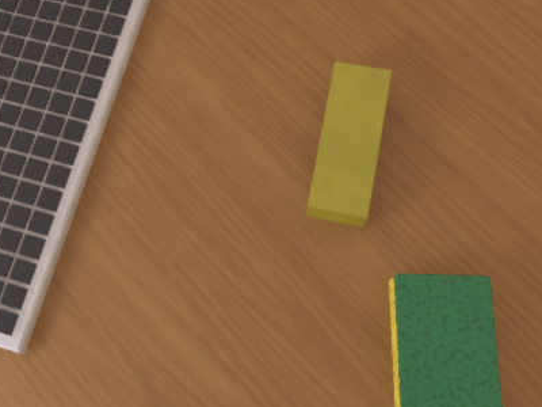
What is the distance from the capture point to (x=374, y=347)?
49.4 centimetres

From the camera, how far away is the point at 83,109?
52.0 cm

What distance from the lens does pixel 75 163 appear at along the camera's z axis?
512 mm

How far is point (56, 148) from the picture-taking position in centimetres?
51.5

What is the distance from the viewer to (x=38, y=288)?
48.8 cm

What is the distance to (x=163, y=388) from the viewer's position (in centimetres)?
48.5

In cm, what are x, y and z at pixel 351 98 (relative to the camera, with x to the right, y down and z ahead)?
(5.8, -7.8, 51.1)

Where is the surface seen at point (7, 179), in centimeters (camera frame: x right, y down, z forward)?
(-20.2, -1.8, 50.5)

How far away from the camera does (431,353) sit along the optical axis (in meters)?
0.47

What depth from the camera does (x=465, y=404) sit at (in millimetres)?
460
